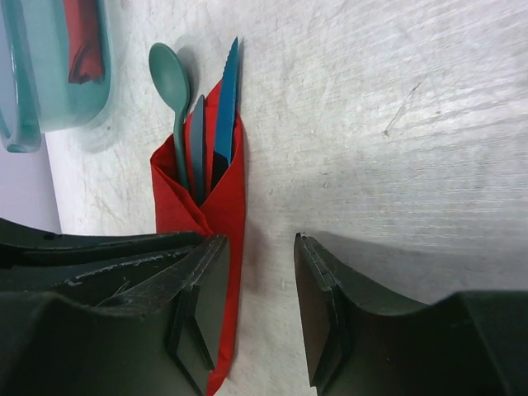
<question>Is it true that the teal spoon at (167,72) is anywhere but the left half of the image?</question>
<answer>no</answer>
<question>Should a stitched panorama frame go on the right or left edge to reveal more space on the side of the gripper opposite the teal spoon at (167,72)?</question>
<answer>right</answer>
